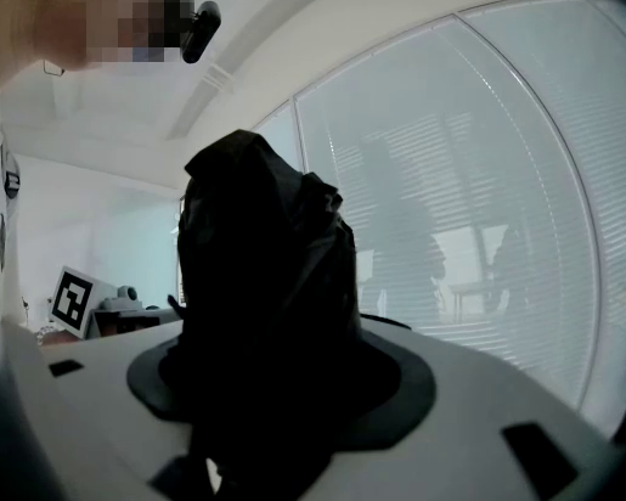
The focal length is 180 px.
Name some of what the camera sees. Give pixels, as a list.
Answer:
- umbrella (261, 271)

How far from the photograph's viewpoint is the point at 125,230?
1661 millimetres

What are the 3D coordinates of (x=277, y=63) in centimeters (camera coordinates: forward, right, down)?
(106.5, -25.5, -156.3)

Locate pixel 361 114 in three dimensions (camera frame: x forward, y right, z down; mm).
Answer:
(729, 249, -634)

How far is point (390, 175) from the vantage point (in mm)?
676

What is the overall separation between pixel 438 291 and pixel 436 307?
0.182 ft

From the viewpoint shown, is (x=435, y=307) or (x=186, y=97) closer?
(x=435, y=307)

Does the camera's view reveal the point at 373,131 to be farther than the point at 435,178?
Yes

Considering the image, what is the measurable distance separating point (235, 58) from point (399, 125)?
2034 millimetres

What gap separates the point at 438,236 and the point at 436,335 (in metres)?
0.345

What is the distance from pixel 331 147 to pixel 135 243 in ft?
8.570

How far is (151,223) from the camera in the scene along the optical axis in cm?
195.9

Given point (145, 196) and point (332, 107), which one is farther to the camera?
point (145, 196)

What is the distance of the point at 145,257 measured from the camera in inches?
72.99

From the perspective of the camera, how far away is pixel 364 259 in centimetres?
74.6

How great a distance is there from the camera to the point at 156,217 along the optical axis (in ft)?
6.625

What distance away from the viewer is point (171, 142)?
2.174 m

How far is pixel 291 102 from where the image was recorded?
981 mm
